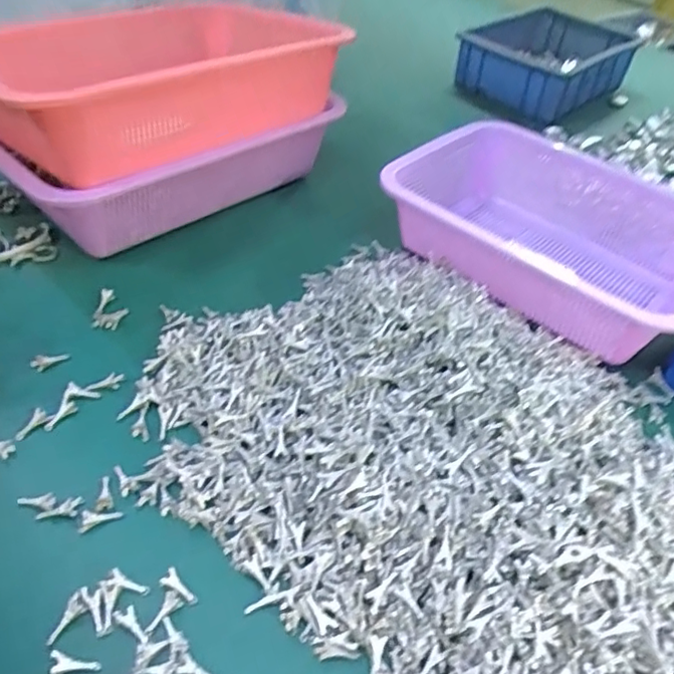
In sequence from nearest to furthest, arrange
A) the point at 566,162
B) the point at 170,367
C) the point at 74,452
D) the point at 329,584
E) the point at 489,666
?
the point at 489,666 → the point at 329,584 → the point at 74,452 → the point at 170,367 → the point at 566,162

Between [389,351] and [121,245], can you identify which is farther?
[121,245]

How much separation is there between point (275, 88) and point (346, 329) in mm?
370

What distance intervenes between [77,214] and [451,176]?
33.4 cm

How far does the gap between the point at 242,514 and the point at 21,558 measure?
114mm

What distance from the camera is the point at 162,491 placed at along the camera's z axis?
0.34 meters

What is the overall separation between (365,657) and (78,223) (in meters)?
0.35

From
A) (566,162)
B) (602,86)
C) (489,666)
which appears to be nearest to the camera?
(489,666)

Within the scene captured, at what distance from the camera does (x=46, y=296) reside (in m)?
0.44

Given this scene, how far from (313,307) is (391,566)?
0.630ft

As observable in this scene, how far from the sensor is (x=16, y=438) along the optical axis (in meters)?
0.36

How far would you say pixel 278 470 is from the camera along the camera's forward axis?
344 mm

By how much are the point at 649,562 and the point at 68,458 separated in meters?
0.32

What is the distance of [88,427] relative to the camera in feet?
1.21

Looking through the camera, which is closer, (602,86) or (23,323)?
(23,323)

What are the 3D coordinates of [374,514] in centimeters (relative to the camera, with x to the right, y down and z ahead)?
(2.0, 9.2, 30.6)

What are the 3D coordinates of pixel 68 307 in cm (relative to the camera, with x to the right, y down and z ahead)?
(-19.9, -2.2, 43.6)

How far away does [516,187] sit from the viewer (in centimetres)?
59.4

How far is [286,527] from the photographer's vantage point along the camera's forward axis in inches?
12.71

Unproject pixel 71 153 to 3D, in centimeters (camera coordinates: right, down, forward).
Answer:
(-19.6, -13.7, 42.9)

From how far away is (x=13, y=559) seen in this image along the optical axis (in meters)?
0.31

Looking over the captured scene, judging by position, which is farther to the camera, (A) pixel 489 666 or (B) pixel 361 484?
(B) pixel 361 484

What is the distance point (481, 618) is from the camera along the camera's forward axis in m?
0.28
